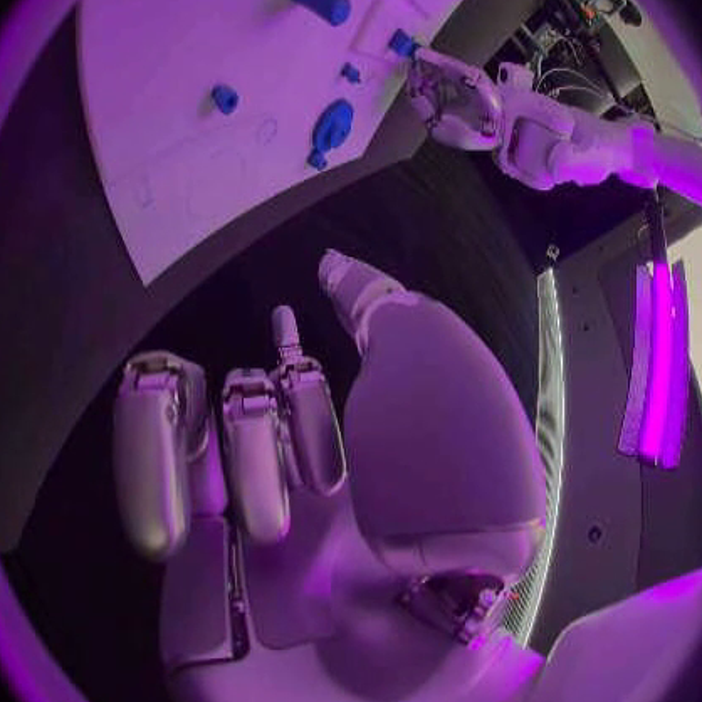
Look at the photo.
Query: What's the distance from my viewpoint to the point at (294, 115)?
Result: That's 6.8 inches.
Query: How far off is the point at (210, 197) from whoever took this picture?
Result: Maybe 6.7 inches.
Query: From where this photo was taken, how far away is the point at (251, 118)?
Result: The depth is 5.5 inches.
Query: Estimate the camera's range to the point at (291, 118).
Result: The depth is 6.9 inches.
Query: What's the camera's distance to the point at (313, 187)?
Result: Close to 13.8 inches.
